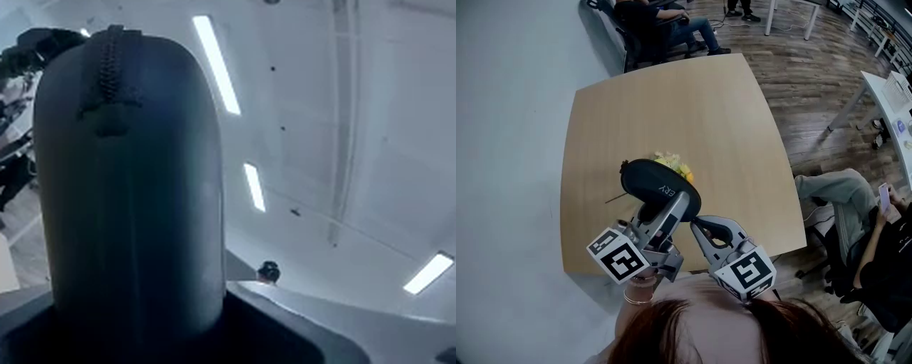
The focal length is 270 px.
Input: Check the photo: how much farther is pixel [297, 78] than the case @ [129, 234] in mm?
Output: 3056
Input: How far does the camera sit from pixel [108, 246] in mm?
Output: 71
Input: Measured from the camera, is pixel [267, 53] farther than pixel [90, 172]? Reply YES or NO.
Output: YES
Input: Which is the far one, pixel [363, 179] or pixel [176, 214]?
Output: pixel [363, 179]
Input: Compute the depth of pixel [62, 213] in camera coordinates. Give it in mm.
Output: 70
